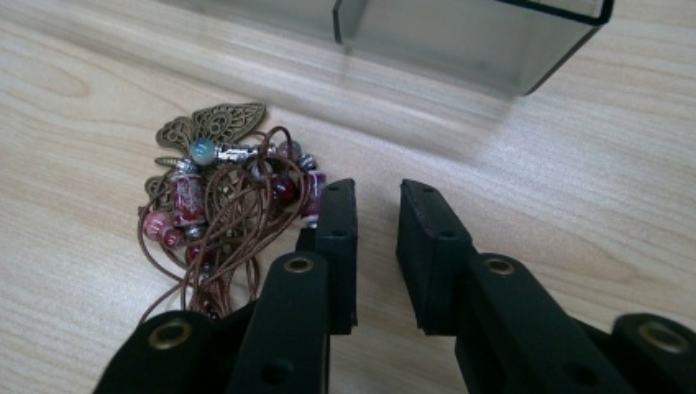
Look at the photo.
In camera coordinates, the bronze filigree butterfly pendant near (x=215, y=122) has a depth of 12 centimetres.
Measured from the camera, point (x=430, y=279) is 7 centimetres away.
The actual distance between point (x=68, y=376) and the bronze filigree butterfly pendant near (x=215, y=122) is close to 9 centimetres.
